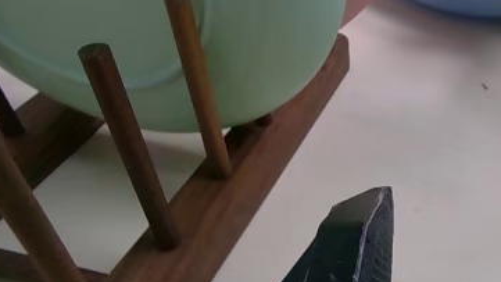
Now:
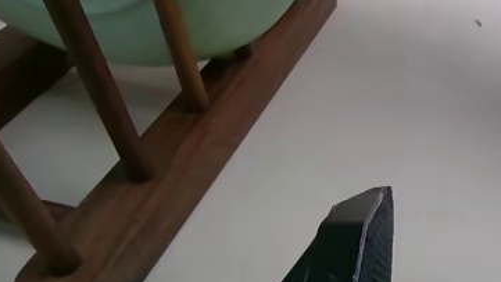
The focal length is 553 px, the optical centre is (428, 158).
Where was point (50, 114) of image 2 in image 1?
[78, 177]
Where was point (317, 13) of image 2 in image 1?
[331, 79]
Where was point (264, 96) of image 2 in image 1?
[282, 161]
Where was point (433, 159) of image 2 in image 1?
[444, 223]
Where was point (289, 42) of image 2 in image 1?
[306, 108]
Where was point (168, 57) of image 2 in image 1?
[195, 125]
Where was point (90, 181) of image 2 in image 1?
[117, 244]
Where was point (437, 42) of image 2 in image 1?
[446, 106]
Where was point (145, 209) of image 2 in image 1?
[172, 276]
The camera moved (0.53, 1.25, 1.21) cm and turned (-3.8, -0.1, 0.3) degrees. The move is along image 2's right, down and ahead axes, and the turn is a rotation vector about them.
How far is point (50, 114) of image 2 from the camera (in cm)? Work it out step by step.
Same point in image 1: (78, 177)
Lens distortion: too large to triangulate
Depth ~ 24.3 cm
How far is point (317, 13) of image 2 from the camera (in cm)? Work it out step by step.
Same point in image 1: (331, 79)
Lens distortion: small
Without the rotation = (331, 79) rotated by (3.8, 0.1, -0.3) degrees = (330, 42)
Disparity in y = 42 - 13 = 29 px
Pixels from centre = 42 - 158 = -116 px
Depth = (focal length * move down - pixels from centre * move ahead) / disparity = (553 * 1.25 - (-116) * 1.21) / 29 = (691.25 - (-140.36)) / 29 = 831.61 / 29 = 28.7 cm
